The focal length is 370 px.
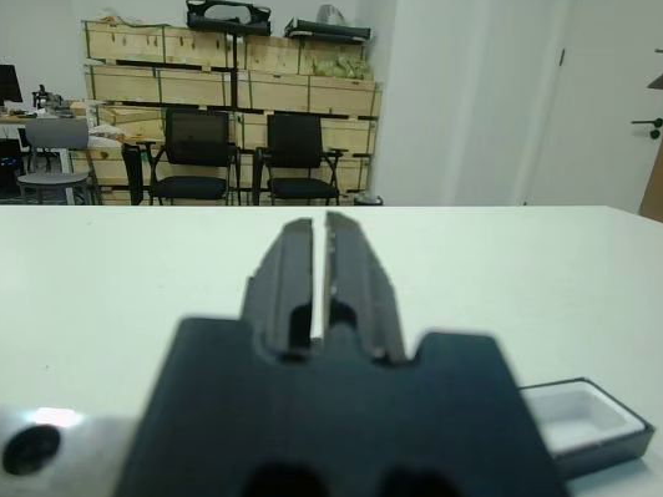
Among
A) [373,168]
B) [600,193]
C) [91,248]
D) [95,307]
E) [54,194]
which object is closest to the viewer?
[95,307]

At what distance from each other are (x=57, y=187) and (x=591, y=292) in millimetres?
2335

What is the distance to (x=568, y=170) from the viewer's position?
106.64 inches

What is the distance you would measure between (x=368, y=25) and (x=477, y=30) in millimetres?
839

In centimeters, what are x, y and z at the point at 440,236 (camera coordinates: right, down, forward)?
(17.4, -2.0, 59.9)

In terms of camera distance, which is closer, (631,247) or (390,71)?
(631,247)

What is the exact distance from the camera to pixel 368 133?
3.00 metres

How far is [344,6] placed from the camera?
3193 mm

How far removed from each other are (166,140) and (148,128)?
0.24 m

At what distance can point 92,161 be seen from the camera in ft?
7.41

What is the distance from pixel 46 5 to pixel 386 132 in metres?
3.07

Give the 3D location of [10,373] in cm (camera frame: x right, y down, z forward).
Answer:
(-21.1, 8.2, 22.8)

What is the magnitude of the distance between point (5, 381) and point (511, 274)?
0.50m

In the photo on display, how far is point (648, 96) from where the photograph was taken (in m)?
2.16

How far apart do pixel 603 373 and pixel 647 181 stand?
251.1 cm

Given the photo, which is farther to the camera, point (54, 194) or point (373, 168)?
point (373, 168)

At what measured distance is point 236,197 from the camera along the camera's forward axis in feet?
8.61

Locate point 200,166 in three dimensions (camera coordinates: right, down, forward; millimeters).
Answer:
(-883, -552, 2440)

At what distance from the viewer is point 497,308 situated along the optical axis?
380mm

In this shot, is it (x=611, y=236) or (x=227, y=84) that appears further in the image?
(x=227, y=84)

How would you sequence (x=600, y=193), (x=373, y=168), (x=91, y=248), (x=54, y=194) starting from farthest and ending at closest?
(x=373, y=168) > (x=600, y=193) > (x=54, y=194) > (x=91, y=248)

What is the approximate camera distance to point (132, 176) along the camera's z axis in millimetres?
2158

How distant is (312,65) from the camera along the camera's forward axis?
9.387 feet
